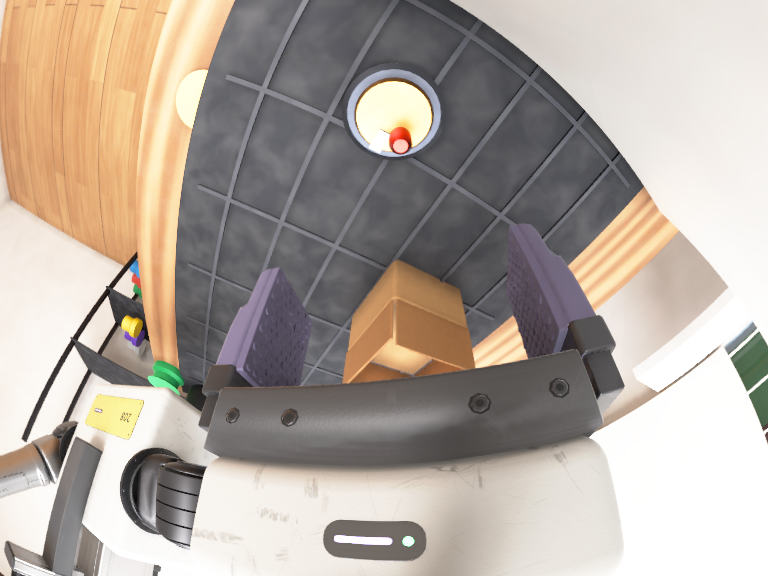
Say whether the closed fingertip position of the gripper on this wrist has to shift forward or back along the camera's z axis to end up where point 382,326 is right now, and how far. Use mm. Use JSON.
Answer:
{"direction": "forward", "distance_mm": 227}

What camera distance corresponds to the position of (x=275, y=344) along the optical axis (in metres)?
0.113

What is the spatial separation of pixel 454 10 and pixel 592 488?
353mm

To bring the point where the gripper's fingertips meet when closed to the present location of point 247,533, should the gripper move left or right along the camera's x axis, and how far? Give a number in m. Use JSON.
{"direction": "left", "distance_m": 0.035}

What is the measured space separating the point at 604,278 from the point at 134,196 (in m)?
2.033

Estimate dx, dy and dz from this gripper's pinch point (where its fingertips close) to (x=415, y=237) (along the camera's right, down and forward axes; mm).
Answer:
(35, -63, 267)

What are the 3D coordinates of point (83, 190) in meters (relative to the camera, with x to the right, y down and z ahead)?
(-1.897, -0.616, 1.197)

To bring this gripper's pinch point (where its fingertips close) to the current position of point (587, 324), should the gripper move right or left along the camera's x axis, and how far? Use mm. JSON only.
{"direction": "right", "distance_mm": 48}

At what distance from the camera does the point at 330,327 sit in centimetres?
53.0

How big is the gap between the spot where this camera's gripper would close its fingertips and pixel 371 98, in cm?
21.6

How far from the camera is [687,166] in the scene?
12.2 cm

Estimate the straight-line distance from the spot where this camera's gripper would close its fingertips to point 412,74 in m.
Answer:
0.239

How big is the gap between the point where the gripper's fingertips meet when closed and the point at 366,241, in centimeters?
28.2

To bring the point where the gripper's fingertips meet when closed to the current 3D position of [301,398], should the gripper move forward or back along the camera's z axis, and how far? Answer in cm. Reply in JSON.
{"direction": "back", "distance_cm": 6.2}

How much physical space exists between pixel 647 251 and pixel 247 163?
0.641m

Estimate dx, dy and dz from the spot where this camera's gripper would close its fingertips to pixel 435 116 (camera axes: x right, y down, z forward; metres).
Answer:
(0.047, -0.173, 0.148)

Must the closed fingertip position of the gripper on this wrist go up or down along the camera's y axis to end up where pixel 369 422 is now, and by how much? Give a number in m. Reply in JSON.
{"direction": "down", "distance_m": 0.032}

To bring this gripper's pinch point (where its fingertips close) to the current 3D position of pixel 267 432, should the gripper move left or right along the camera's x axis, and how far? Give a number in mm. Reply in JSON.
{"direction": "left", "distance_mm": 34}

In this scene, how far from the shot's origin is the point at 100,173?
114.3cm

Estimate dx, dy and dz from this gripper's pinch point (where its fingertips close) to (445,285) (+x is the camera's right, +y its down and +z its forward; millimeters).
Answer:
(84, 0, 313)
